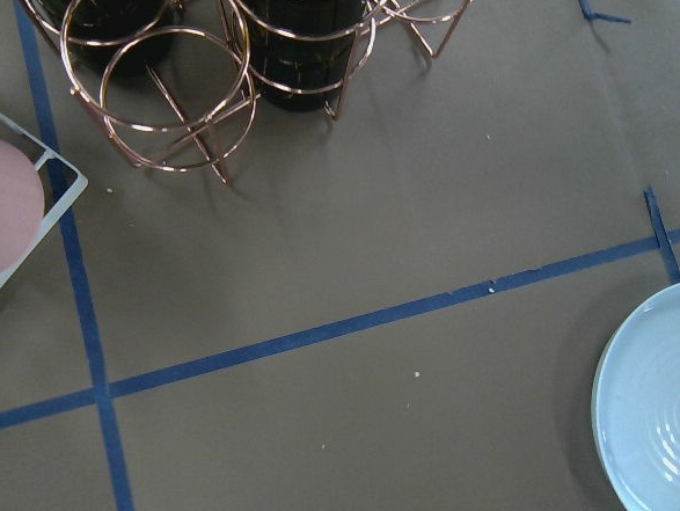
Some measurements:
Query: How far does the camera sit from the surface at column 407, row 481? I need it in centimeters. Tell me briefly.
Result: From the lens, the surface at column 407, row 481 is about 34.6cm away.
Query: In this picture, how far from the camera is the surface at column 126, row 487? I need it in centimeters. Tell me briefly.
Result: The z-distance from the camera to the surface at column 126, row 487 is 32.5cm.
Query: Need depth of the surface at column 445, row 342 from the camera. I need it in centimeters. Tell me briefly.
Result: The distance between the lens and the surface at column 445, row 342 is 36.4cm.
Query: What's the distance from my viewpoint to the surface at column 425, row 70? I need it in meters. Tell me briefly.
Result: The distance from the camera to the surface at column 425, row 70 is 0.393m.
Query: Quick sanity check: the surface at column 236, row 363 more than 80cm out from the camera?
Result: No
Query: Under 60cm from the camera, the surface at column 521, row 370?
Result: Yes
